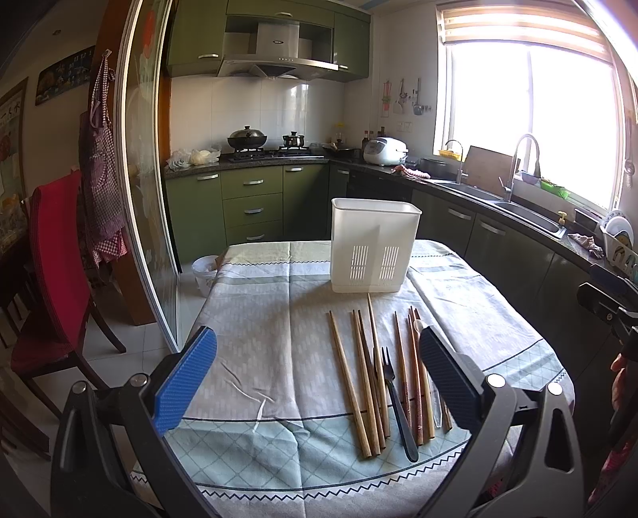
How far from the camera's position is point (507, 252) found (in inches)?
30.88

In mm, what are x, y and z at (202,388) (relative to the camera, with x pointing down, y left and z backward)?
(156, 141, -249)

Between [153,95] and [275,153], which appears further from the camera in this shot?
[275,153]

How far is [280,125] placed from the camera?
6.722 feet

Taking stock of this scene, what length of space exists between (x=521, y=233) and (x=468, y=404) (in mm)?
1002

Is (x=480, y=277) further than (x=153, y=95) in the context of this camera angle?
No

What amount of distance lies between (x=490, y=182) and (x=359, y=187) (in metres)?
0.885

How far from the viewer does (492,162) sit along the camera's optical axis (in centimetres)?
115.0

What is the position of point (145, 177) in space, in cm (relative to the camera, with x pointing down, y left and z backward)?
(-41.4, 84.7, -94.5)

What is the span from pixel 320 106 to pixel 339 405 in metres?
2.563

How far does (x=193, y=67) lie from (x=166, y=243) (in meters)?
1.397

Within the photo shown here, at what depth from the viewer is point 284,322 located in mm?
366

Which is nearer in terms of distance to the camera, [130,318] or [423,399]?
[423,399]

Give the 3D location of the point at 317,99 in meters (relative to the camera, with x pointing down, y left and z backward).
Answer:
(-1.624, 0.001, -2.080)

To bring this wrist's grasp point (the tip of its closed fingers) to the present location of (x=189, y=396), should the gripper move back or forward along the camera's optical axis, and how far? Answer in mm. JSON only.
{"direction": "back", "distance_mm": 53}

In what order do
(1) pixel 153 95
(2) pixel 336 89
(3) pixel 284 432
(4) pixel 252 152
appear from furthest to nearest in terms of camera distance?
1. (2) pixel 336 89
2. (4) pixel 252 152
3. (1) pixel 153 95
4. (3) pixel 284 432

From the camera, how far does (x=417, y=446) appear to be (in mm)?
192

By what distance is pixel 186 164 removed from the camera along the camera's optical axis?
1.546 metres

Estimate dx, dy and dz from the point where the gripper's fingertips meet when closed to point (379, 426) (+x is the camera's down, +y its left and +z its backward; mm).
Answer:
(146, -67, -87)

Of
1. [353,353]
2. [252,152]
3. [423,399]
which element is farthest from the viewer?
[252,152]

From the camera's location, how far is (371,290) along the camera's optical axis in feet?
1.441

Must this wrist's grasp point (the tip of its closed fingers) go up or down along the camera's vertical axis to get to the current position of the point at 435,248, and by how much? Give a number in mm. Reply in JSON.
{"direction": "up", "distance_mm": 73}

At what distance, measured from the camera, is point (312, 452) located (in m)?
0.192

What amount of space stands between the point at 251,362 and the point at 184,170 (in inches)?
61.54

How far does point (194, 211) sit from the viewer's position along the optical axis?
1573 mm

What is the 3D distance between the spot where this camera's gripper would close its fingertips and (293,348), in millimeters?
212

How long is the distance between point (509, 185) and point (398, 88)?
1280mm
